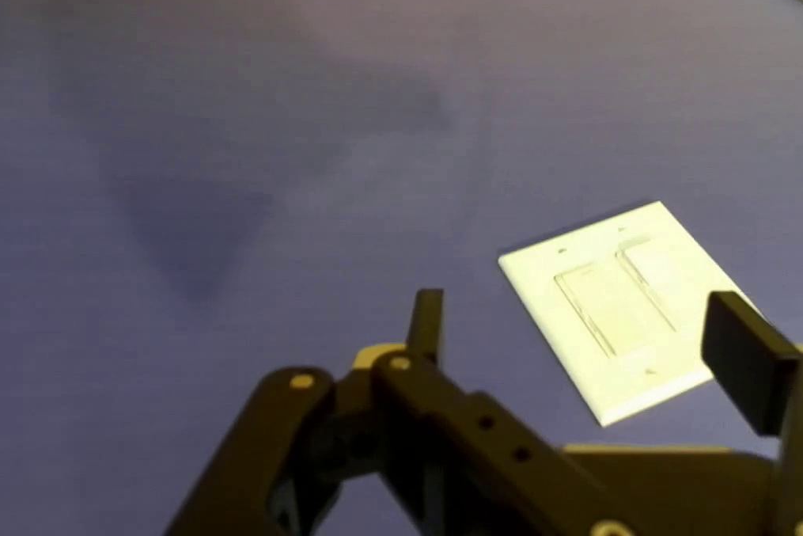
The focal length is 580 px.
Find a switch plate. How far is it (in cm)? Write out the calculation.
Position in the image: (624, 302)
Edges: (587, 225), (691, 389)
Size in pixels = √((691 - 587)² + (389 - 225)²) = 194 px
True size ≈ 12.3 cm
Depth = focal length · true size / size in pixels = 580 · 12.3 / 194 = 36.8 cm
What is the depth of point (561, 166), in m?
0.426
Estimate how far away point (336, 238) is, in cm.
38.4
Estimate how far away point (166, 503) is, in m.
0.277
